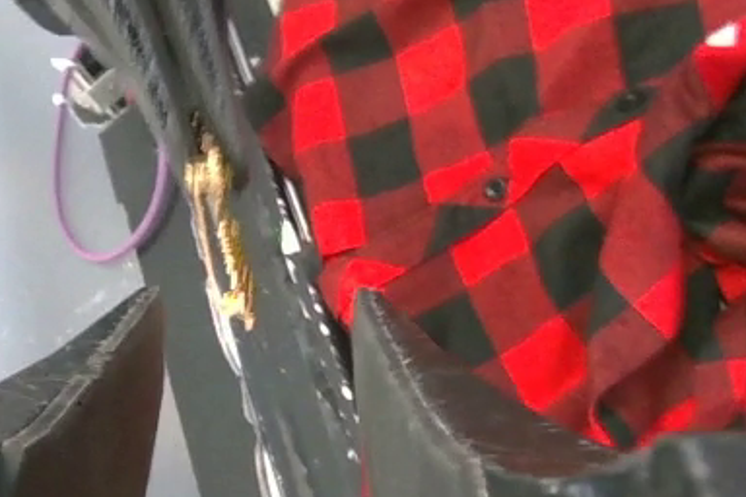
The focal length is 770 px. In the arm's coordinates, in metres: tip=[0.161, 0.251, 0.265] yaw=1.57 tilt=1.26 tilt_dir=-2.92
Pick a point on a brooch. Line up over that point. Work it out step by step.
Brooch: at (232, 265)
Spot straight below the gripper: (588, 390)
Error right in the image ~ -0.002 m
Error up in the image ~ 0.007 m
Image right, in the arm's axes = (cos(yaw), sin(yaw)) = (cos(1.57), sin(1.57)) = (0.001, 1.000)
Image up, in the arm's axes = (-sin(yaw), cos(yaw)) = (-1.000, 0.001)
Move = error right * image right + error up * image up = -0.002 * (0.001, 1.000) + 0.007 * (-1.000, 0.001) = (-0.007, -0.002) m
Goal = tip + move = (0.161, 0.251) + (-0.007, -0.002) = (0.154, 0.249) m
Distance to move = sqrt((-0.007)**2 + (-0.002)**2) = 0.007 m
Lined up before moving (within 0.02 m)? 0.007 < 0.02, so yes
